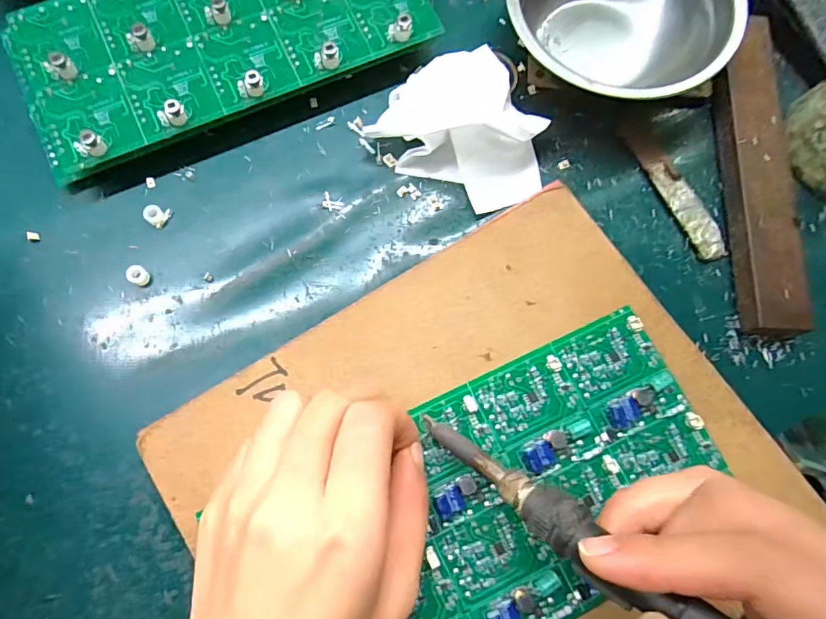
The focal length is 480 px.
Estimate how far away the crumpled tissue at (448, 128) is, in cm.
27.8
